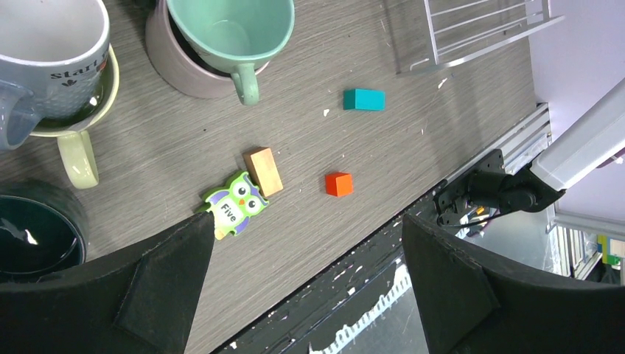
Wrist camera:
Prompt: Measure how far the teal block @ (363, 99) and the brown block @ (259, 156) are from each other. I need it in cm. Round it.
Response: 16 cm

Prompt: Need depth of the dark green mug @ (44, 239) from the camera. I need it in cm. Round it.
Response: 27 cm

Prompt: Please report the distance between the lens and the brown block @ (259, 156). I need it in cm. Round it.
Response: 34 cm

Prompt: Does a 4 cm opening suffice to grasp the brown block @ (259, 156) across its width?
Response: yes

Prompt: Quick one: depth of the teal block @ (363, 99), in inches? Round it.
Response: 16 in

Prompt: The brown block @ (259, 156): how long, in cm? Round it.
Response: 5 cm

